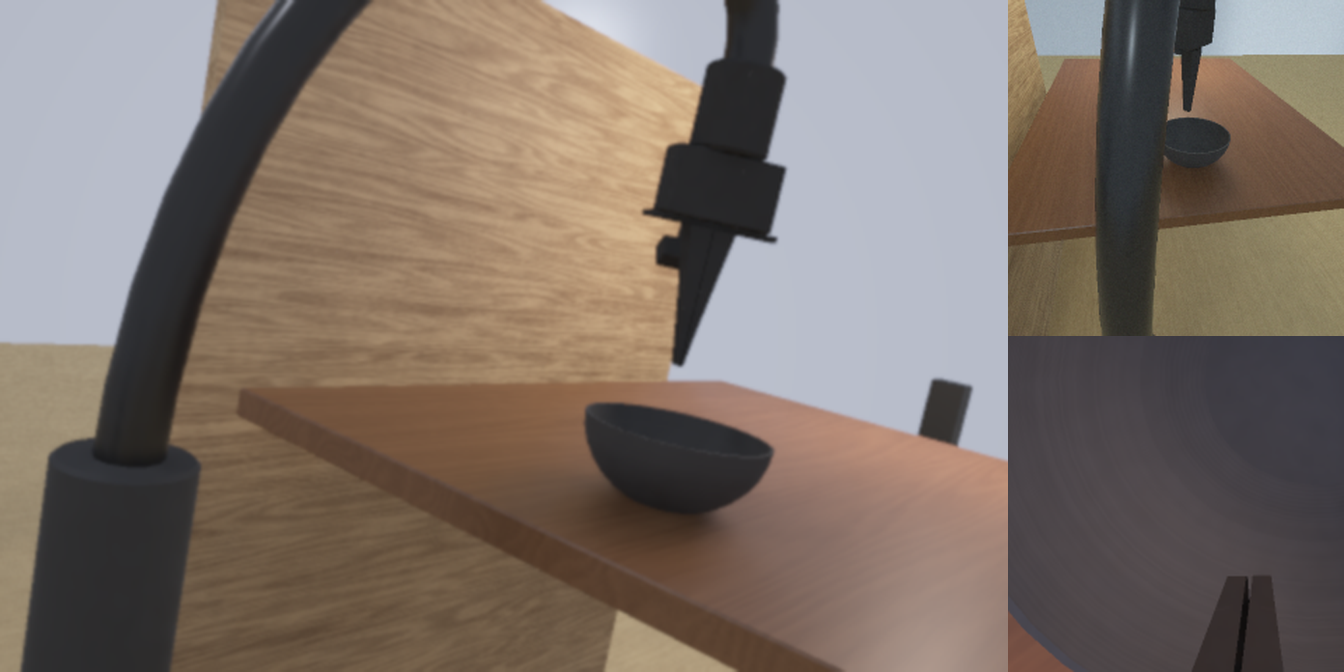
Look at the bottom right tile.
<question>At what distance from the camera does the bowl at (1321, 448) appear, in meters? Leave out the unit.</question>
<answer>0.222</answer>
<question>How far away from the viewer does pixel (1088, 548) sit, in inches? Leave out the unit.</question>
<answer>8.5</answer>
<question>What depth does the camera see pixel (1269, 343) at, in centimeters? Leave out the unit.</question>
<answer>20.7</answer>
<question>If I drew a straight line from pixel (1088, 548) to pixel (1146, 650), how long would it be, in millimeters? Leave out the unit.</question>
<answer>34</answer>
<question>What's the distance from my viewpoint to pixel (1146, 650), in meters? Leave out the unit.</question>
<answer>0.216</answer>
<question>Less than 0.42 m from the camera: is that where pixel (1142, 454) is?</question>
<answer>yes</answer>
